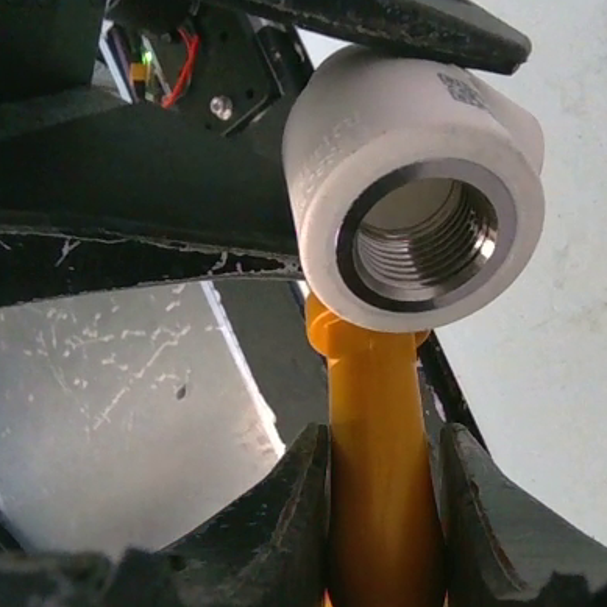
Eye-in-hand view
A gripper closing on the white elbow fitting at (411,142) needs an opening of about 3.8 centimetres.
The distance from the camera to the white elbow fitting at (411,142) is 9.0 centimetres.
